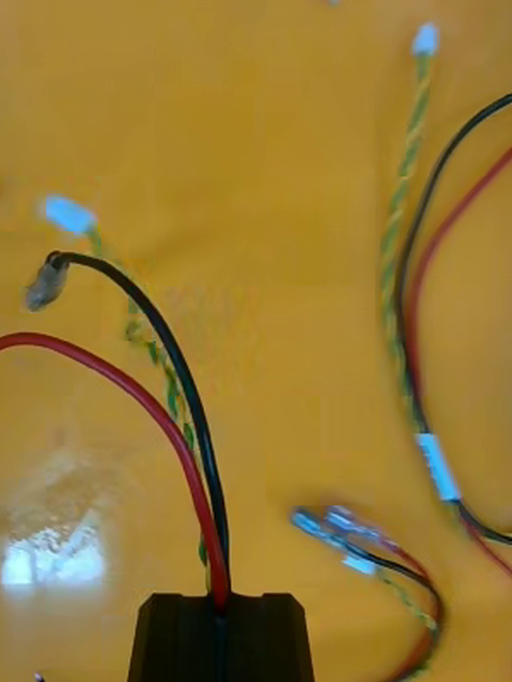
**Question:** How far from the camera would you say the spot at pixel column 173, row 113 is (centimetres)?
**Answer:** 15.2 cm, roughly.

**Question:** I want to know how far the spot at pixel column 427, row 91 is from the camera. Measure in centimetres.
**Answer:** 15.3 cm or so.

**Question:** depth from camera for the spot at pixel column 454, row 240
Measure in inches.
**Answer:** I'd say 6.6 in.

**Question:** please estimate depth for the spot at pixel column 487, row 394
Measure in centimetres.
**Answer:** The camera is 18.6 cm from the spot at pixel column 487, row 394.

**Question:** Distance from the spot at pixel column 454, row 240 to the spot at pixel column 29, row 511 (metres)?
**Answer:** About 0.139 m apart.

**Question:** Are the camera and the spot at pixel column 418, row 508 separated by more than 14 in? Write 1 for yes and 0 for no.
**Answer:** 0

